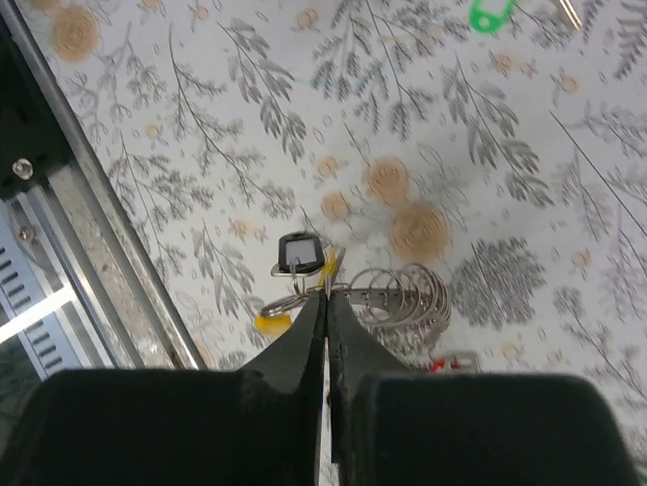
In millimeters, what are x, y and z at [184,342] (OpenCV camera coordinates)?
(-103, 74, 304)

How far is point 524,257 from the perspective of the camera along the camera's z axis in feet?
0.84

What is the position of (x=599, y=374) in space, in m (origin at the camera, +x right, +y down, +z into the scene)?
(0.175, 0.084, 0.252)

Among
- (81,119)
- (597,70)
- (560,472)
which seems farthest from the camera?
(81,119)

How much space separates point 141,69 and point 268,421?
0.32 metres

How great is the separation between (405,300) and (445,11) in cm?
18.6

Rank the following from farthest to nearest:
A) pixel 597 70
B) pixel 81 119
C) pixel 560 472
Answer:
pixel 81 119
pixel 597 70
pixel 560 472

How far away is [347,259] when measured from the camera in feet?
0.91

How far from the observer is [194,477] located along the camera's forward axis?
0.03 meters

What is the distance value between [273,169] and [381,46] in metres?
0.11

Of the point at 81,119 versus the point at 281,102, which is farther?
the point at 81,119

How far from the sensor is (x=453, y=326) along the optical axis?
267mm

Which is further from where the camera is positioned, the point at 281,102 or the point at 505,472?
the point at 281,102

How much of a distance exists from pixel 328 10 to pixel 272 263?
17.3 cm

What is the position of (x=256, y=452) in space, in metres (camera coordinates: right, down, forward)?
(-0.006, 0.018, 0.034)

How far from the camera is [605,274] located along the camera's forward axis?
0.25 m

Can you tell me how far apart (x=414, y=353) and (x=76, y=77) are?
1.039ft

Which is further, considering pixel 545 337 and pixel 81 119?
pixel 81 119

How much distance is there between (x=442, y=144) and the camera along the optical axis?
0.26m

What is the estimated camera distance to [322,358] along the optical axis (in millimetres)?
86

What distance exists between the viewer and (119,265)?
31.0cm

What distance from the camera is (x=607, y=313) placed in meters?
0.25

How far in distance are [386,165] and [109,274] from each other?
22.2 centimetres
